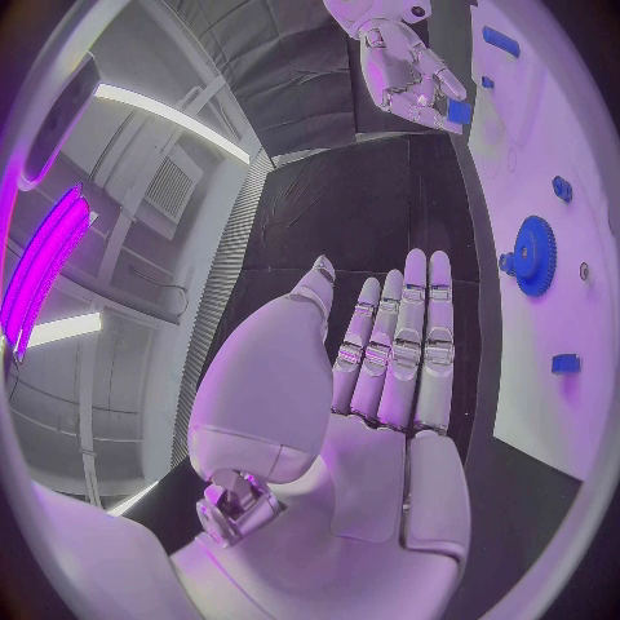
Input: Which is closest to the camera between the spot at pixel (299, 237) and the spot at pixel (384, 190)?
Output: the spot at pixel (384, 190)
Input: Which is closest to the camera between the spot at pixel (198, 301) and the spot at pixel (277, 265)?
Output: the spot at pixel (277, 265)
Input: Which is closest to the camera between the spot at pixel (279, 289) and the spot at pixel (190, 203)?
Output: the spot at pixel (279, 289)
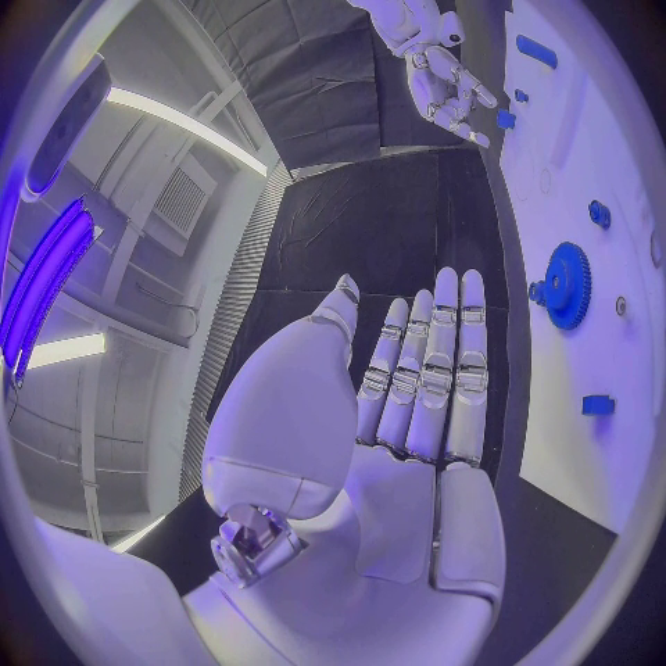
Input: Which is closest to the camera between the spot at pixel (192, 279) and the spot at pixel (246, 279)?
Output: the spot at pixel (246, 279)
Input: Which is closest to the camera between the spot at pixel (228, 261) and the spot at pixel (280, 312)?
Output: the spot at pixel (280, 312)
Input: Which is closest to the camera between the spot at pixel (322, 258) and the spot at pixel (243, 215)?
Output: the spot at pixel (322, 258)
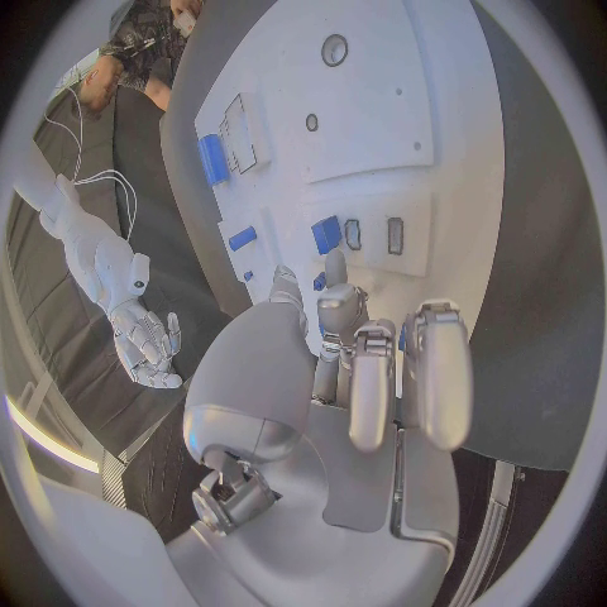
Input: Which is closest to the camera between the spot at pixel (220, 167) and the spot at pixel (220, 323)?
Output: the spot at pixel (220, 167)
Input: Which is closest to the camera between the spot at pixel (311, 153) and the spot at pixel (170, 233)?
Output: the spot at pixel (311, 153)
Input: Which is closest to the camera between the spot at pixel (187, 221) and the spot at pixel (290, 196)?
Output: the spot at pixel (290, 196)
